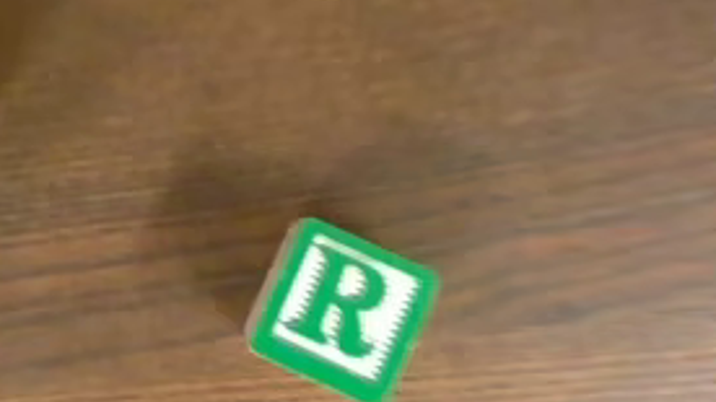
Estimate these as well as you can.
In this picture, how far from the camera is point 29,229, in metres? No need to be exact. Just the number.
0.19
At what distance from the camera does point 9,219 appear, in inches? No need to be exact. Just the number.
7
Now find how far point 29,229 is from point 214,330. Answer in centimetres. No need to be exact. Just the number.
5
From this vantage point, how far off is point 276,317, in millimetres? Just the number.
168
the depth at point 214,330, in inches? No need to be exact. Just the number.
8
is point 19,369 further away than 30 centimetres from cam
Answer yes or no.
No.
